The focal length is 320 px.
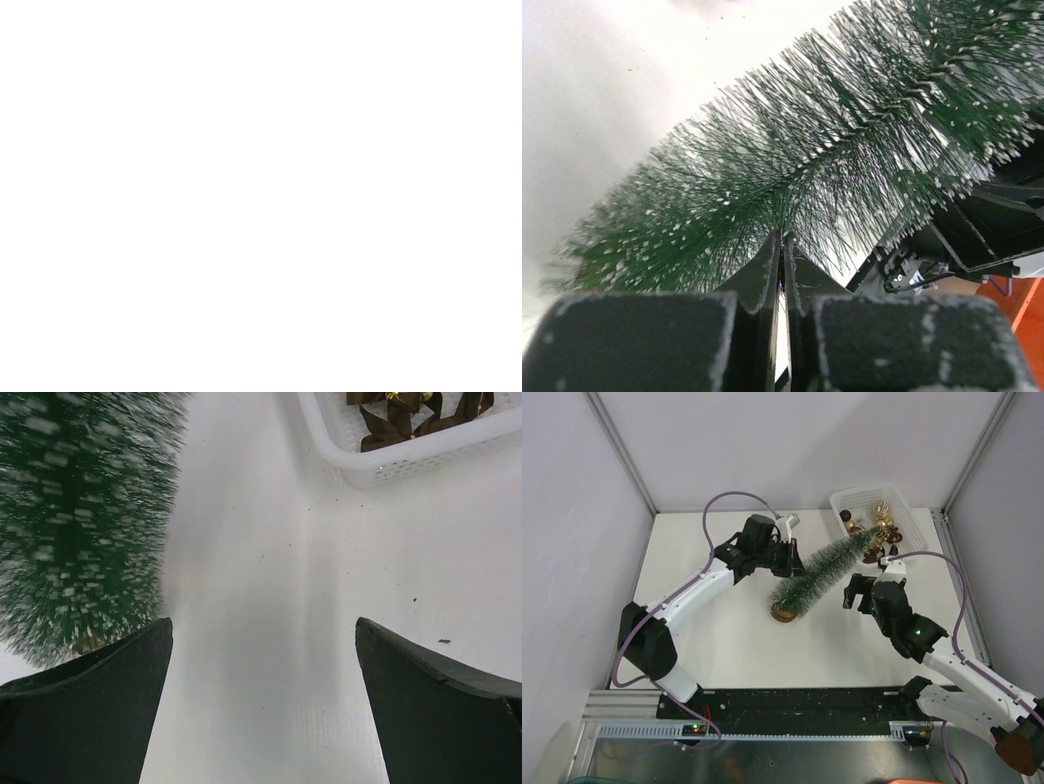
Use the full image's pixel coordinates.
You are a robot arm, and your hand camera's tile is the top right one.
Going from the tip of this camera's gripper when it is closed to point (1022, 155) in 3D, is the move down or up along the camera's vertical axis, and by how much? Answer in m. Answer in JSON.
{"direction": "up", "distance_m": 0.053}

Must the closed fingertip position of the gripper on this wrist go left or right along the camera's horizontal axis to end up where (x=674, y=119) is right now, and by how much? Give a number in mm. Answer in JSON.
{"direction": "left", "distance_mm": 110}

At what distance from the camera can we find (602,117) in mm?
286

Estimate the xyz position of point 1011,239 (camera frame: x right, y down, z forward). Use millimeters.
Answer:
(139, 25, 195)

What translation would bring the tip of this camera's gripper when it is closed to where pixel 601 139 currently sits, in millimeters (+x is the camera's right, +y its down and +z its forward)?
(-165, -71, 136)

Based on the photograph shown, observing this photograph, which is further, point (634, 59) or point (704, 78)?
point (704, 78)

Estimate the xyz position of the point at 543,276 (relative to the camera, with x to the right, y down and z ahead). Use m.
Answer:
(-0.203, 0.065, 0.264)

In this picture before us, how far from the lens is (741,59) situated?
1.183 ft

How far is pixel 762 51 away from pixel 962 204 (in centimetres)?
28.7

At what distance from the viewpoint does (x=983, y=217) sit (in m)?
0.198

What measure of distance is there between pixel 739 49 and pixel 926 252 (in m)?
0.415

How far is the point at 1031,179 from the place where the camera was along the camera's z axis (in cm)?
22.9

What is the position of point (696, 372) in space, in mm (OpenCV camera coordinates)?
(-8, 16, 30)

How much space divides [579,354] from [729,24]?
38.5 centimetres

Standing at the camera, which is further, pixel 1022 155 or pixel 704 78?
pixel 704 78

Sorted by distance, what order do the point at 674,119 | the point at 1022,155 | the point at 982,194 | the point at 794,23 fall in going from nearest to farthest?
1. the point at 982,194
2. the point at 1022,155
3. the point at 674,119
4. the point at 794,23

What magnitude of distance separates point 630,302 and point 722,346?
1.1cm

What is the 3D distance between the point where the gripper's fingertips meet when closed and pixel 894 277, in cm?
41.7

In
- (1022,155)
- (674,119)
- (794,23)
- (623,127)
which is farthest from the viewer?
(794,23)

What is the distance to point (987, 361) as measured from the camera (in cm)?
3.0

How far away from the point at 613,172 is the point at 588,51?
0.108 m

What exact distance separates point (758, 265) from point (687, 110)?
0.271 m

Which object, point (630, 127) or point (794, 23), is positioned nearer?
point (630, 127)

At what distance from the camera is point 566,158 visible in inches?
10.67

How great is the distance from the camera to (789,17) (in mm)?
396

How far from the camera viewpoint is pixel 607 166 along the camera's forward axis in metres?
0.289

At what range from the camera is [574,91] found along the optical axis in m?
0.273
